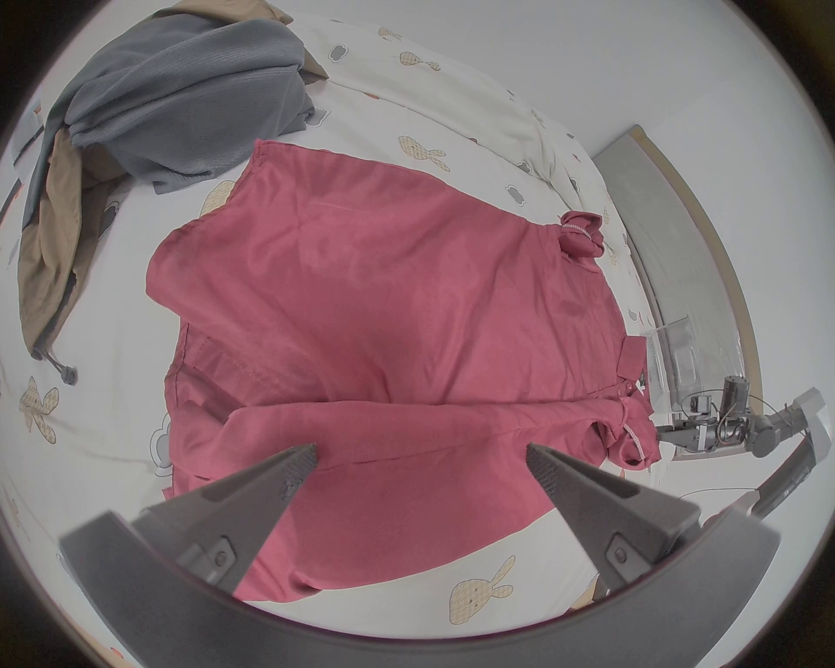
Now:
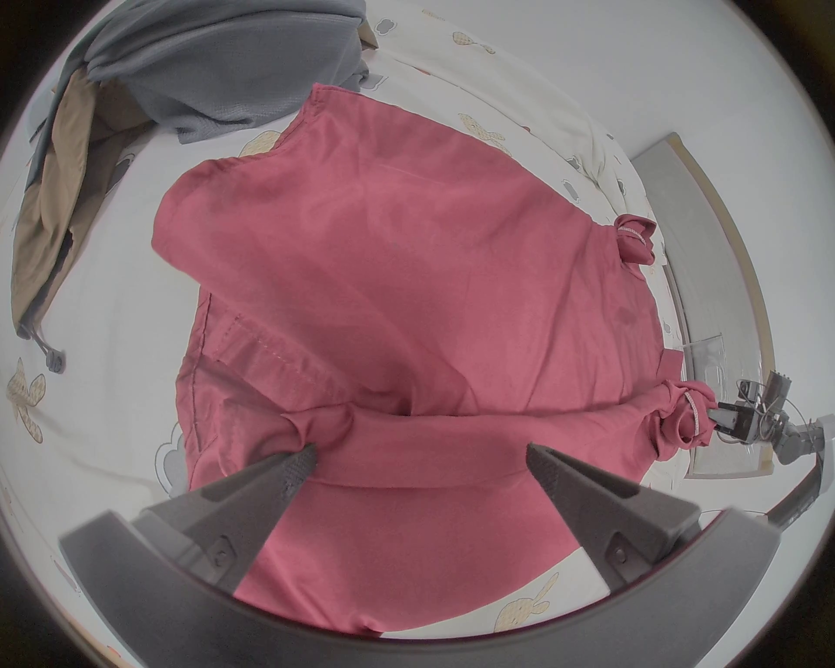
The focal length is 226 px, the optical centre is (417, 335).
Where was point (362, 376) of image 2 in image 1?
[298, 375]
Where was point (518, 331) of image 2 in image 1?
[433, 332]
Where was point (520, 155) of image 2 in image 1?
[460, 168]
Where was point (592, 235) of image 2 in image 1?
[528, 236]
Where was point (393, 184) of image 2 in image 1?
[324, 219]
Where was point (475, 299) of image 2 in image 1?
[392, 308]
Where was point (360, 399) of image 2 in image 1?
[297, 393]
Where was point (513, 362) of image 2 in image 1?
[429, 359]
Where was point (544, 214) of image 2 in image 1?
[468, 224]
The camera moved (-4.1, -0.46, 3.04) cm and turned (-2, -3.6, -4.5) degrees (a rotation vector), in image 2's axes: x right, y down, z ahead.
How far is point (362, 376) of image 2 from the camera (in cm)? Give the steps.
In image 1: (298, 375)
Lens distortion: too large to triangulate
Estimated depth ~ 10.2 cm
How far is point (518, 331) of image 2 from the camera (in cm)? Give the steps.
In image 1: (433, 332)
Lens distortion: small
With the camera's turn undone = (433, 332) rotated by (2, 3.6, 4.5) degrees = (448, 326)
Disparity in x = 448 - 518 = -70 px
Pixels from centre = 448 - 417 = 31 px
Depth = (focal length * move right - pixels from centre * move ahead) / disparity = (226 * (-4.1) - 31 * 3.04) / (-70) = (-926.6 - 94.24) / (-70) = -1020.84 / (-70) = 14.6 cm
